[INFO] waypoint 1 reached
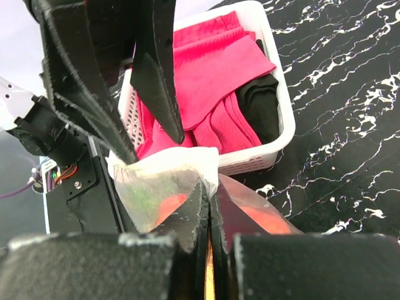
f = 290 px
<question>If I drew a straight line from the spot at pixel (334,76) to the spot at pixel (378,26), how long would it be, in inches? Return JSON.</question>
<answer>{"value_in": 5.9}</answer>
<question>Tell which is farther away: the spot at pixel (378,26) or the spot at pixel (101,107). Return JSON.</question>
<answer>{"value": "spot at pixel (378,26)"}</answer>
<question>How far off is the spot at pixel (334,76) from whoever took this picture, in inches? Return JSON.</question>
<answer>{"value_in": 19.7}</answer>
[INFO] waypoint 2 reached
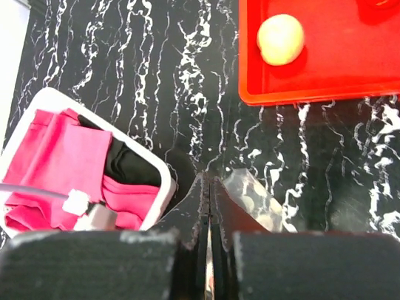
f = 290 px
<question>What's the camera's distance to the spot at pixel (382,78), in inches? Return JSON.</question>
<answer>{"value_in": 16.3}</answer>
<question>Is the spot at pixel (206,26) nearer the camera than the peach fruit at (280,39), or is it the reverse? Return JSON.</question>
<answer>{"value": "peach fruit at (280,39)"}</answer>
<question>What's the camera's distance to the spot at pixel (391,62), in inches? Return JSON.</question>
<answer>{"value_in": 16.3}</answer>
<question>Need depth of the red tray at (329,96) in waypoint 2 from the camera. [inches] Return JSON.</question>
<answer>{"value_in": 14.7}</answer>
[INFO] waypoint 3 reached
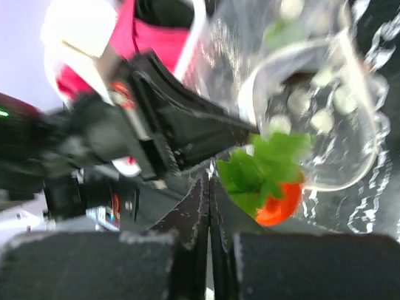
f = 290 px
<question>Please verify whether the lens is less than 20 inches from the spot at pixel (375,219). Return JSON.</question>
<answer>{"value": true}</answer>
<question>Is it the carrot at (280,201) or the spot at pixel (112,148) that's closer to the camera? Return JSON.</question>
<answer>{"value": "carrot at (280,201)"}</answer>
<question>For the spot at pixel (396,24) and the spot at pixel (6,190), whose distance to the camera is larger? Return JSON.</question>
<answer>{"value": "spot at pixel (396,24)"}</answer>
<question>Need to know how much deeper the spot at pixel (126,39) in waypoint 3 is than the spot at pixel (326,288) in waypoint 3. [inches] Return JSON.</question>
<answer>{"value_in": 14.4}</answer>
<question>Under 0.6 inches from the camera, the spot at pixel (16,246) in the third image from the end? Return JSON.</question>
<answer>{"value": false}</answer>
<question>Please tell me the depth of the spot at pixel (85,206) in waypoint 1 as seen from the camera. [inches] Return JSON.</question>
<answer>{"value_in": 20.8}</answer>
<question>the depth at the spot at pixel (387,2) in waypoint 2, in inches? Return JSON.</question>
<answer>{"value_in": 16.1}</answer>
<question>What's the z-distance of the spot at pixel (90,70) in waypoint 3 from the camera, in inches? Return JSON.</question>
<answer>{"value_in": 7.3}</answer>
